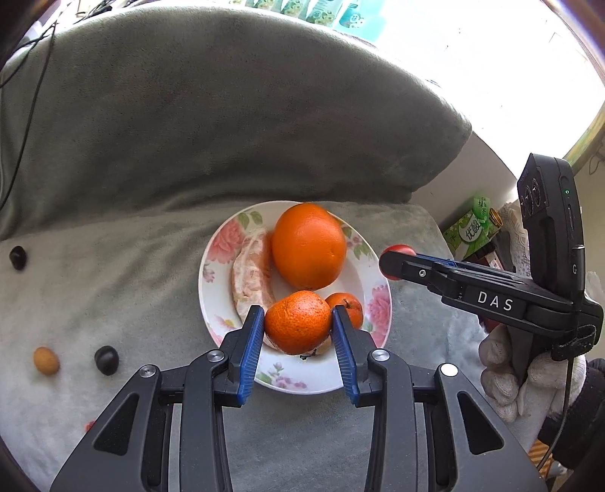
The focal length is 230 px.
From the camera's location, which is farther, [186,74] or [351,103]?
[351,103]

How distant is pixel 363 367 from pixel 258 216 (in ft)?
0.571

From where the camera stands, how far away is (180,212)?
0.717 ft

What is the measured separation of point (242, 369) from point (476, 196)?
0.771 meters

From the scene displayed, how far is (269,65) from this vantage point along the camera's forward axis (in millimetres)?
144

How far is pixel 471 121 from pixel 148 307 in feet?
1.744

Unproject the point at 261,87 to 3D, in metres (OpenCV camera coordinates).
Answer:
(-0.031, -0.139, 0.162)

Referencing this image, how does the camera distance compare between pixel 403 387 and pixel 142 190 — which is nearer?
pixel 403 387

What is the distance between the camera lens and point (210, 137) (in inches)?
7.44

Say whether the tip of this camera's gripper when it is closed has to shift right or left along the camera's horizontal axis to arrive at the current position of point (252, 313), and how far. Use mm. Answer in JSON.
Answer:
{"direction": "left", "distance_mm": 22}

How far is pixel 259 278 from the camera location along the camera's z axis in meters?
0.175

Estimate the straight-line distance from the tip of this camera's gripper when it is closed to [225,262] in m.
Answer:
0.088

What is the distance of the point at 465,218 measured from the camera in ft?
1.926

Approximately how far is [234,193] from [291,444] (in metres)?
0.263

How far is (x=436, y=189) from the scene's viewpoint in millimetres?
454

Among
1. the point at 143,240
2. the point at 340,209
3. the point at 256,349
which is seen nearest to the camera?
the point at 256,349

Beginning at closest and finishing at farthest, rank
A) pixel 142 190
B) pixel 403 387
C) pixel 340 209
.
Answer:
pixel 403 387
pixel 142 190
pixel 340 209

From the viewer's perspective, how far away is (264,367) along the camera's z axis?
0.155 m

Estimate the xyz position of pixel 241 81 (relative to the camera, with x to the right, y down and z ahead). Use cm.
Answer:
(-4.6, -13.9, 15.0)

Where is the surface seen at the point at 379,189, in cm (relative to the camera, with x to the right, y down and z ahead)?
(12.9, -9.7, 34.4)

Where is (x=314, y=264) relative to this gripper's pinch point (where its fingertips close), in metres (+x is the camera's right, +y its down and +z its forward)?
(0.013, -0.024, 0.049)

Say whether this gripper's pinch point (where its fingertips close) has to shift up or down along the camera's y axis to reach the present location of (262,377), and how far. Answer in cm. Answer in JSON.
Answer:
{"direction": "down", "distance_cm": 5.5}

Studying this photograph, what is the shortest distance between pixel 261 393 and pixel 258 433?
3.7 centimetres

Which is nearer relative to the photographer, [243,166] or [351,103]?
[351,103]

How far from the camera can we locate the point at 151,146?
169mm

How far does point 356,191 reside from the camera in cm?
32.7

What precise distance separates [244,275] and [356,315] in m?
0.099
